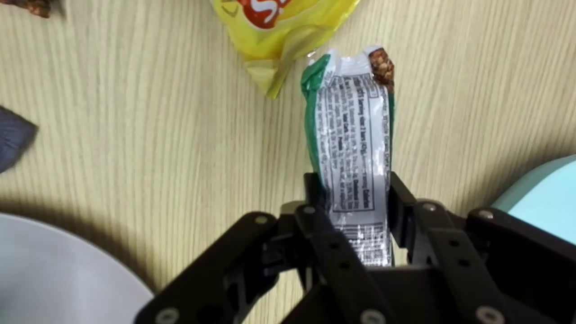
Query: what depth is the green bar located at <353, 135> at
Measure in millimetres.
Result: approximately 141 millimetres
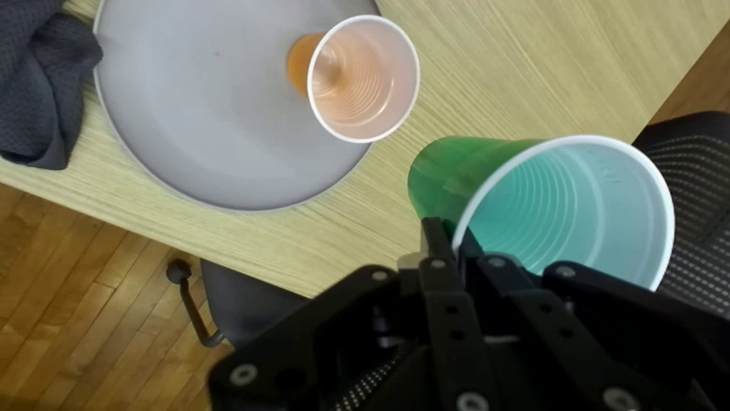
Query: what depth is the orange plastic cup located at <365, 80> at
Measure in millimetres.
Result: approximately 380 millimetres
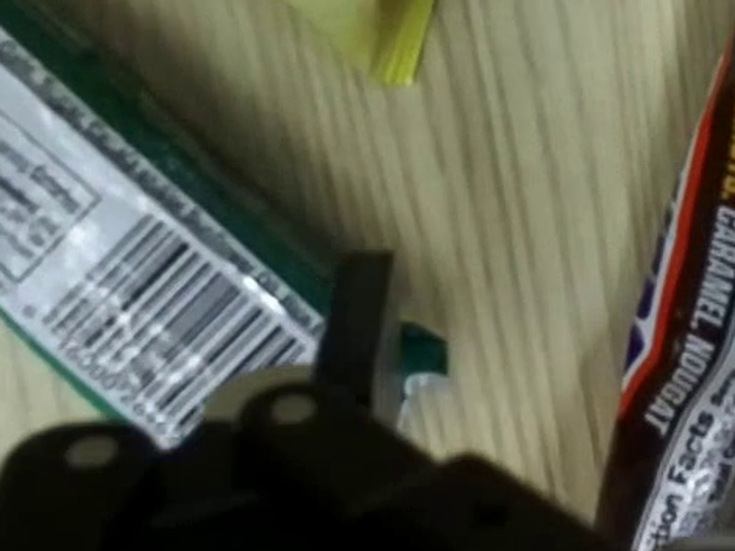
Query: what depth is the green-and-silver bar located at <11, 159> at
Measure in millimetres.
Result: approximately 170 millimetres
